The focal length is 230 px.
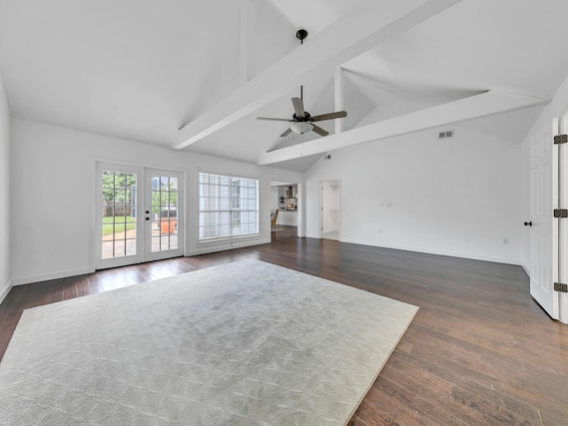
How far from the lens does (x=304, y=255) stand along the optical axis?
17.4 ft

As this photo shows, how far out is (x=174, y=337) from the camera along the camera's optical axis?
81.5 inches

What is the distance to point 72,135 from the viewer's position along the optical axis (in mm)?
3967

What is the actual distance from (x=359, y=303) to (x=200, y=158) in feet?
15.7

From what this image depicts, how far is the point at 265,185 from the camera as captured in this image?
7.23 meters

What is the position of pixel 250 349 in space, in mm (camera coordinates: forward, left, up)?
(1875, 269, -1102)

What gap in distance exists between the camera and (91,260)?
415cm

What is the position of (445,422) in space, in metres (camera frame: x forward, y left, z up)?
(1.21, -0.87, -1.12)

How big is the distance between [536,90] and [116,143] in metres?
6.23

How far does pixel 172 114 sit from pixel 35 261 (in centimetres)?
314

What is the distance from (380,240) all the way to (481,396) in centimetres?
520

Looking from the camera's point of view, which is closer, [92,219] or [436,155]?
[92,219]

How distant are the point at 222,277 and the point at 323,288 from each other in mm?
1643

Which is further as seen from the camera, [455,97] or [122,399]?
[455,97]

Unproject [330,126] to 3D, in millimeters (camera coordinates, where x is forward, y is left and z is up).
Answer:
(6421, -1327, 2434)

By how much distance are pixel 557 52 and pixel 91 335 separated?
472 centimetres

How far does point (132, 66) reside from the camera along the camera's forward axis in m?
3.16

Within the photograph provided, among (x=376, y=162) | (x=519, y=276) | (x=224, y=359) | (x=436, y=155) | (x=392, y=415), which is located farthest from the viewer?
(x=376, y=162)

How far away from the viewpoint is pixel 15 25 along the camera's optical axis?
252cm

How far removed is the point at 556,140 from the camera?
223cm

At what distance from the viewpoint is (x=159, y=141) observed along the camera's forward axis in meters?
4.74

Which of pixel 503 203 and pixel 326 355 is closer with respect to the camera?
pixel 326 355

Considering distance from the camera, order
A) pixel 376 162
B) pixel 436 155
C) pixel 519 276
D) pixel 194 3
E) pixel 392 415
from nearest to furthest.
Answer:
pixel 392 415
pixel 194 3
pixel 519 276
pixel 436 155
pixel 376 162
